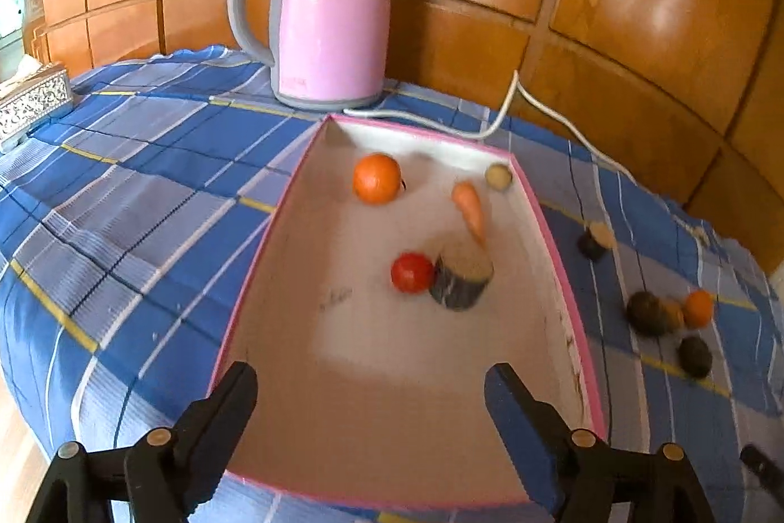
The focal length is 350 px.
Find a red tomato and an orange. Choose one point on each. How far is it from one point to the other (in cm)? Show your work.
Red tomato: pixel (412, 272), depth ≈ 19.4 cm
Orange: pixel (377, 178), depth ≈ 23.6 cm
Gap in the image plane ≈ 6.8 cm
Depth gap = 23.6 − 19.4 = 4.2 cm
Straight-line distance = √(gap in the image plane² + depth gap²) = √(6.8² + 4.2²) = 8.0 cm
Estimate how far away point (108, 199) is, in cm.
24.1
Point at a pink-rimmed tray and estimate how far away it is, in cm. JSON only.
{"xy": [523, 272], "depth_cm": 23.7}
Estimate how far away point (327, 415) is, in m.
0.153
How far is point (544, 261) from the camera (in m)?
0.226
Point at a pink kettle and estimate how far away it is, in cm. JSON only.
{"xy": [328, 12], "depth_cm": 29.0}
